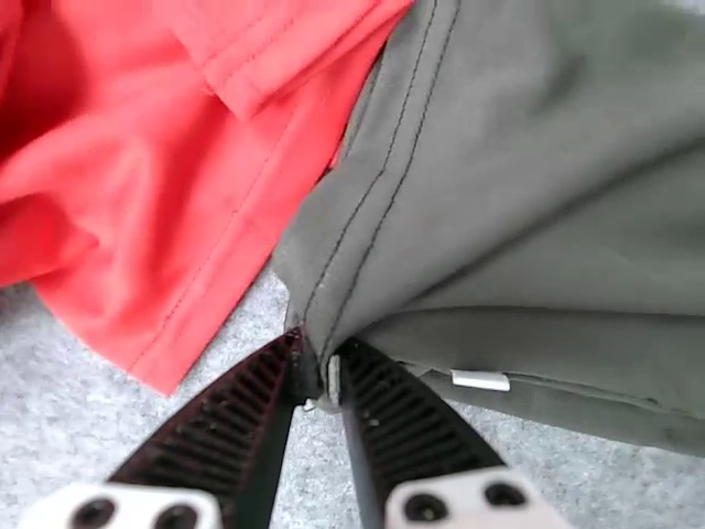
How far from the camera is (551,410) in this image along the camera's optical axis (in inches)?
7.21

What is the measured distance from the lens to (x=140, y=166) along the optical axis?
0.142m

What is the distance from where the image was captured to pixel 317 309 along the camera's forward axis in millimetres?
135

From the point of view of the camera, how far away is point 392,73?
145 mm

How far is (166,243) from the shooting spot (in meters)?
0.161

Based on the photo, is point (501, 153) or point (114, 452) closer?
point (501, 153)

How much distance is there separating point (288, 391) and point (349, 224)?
5.1 cm

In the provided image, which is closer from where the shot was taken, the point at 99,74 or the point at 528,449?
the point at 99,74

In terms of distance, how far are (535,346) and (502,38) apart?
3.77 inches

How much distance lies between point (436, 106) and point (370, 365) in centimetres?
7.9

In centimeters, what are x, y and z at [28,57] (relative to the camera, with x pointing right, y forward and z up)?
(-8.2, 13.3, 5.3)

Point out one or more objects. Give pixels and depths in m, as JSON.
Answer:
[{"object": "red shirt", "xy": [144, 187], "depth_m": 0.146}]

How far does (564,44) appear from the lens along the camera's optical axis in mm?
145

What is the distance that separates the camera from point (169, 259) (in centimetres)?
16.5

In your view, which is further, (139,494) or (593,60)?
(593,60)

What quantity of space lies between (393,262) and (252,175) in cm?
5.3

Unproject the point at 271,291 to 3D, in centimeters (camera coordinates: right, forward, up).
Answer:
(-2.5, 18.4, -1.2)

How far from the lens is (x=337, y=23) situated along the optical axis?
130 millimetres
